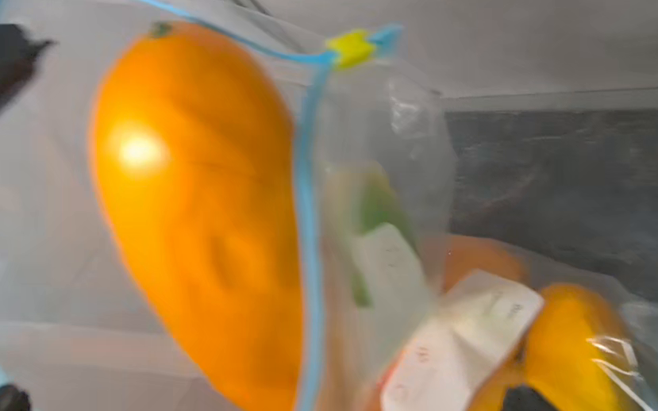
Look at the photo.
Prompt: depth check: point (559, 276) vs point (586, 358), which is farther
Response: Point (559, 276).

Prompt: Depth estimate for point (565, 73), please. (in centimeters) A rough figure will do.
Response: 51 cm.

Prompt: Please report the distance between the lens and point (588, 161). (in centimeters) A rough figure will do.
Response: 46 cm.

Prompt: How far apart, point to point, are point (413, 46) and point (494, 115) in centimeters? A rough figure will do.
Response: 12 cm.

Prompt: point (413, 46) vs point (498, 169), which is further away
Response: Point (413, 46).

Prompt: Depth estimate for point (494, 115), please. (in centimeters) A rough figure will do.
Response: 57 cm.

